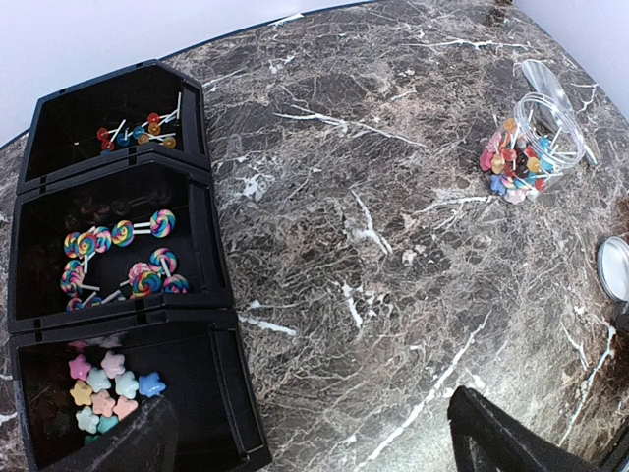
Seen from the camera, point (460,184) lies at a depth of 0.333 metres.
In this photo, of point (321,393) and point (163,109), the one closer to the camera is point (321,393).
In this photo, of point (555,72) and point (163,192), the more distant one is point (555,72).
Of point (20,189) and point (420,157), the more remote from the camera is point (420,157).
